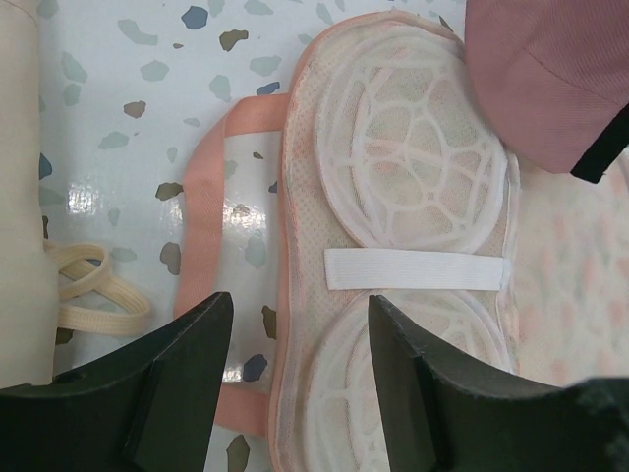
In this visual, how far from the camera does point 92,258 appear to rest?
0.577ft

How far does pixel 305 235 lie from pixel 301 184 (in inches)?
1.11

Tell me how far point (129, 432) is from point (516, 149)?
28.3cm

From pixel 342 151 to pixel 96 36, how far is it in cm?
13.9

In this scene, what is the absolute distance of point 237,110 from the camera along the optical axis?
21.2 cm

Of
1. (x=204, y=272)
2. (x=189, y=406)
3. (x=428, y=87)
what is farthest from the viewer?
(x=428, y=87)

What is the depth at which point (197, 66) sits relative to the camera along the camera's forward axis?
0.208m

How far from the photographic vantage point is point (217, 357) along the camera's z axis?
12.6 cm

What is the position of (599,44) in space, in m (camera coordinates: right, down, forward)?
(0.157, -0.109, 0.213)

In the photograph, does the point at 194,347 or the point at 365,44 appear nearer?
the point at 194,347

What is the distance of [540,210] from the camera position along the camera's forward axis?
0.315 meters

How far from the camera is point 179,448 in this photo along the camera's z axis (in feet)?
0.299

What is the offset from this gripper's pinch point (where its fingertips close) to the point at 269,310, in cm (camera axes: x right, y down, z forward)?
(-2.0, 1.5, 6.7)

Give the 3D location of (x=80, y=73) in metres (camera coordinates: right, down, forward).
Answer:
(-0.117, -0.081, 0.184)

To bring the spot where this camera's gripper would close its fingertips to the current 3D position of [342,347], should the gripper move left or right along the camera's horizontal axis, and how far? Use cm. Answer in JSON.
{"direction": "right", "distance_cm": 2.0}

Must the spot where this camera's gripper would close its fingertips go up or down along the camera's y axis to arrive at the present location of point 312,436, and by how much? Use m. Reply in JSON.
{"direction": "down", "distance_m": 0.077}

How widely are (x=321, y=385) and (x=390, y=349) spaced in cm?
11.3

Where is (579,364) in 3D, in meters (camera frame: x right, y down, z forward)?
(0.214, 0.104, 0.314)

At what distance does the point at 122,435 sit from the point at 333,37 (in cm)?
21.1

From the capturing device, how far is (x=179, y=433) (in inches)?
3.59

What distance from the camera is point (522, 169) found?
12.24 inches

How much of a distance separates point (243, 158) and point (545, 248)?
0.254 meters

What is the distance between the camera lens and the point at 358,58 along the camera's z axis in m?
0.218

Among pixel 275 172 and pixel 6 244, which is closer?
pixel 6 244

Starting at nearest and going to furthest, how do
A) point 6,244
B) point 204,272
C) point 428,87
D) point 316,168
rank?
point 6,244, point 204,272, point 316,168, point 428,87

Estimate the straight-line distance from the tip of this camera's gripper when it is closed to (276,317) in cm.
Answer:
7.3

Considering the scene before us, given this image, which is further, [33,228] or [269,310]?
[269,310]
